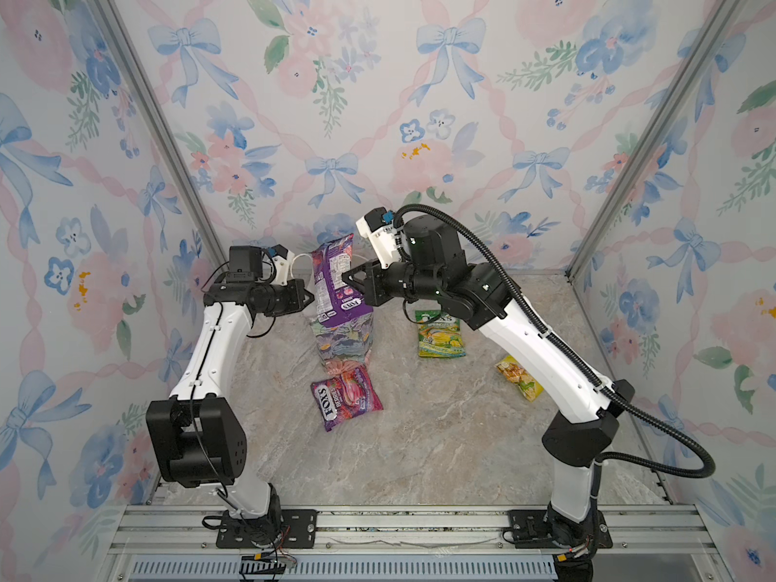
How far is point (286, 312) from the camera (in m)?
0.76
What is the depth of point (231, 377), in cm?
51.7
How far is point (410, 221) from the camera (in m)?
0.52
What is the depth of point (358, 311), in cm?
67.6
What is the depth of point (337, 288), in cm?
66.9
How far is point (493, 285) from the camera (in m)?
0.48
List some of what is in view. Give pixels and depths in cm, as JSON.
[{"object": "purple Fox's candy bag", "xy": [347, 394], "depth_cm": 91.2}]
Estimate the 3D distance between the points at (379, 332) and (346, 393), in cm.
23.3
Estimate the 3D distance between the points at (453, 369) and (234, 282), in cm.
62.1
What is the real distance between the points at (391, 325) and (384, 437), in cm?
34.1
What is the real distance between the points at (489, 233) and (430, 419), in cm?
61.5
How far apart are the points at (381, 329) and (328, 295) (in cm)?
42.0
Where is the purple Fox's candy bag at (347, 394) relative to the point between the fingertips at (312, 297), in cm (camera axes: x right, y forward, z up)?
7.8, 6.3, -24.2
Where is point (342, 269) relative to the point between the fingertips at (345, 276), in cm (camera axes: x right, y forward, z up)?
-0.4, -0.1, 1.1
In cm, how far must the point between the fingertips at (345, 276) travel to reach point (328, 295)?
6.1
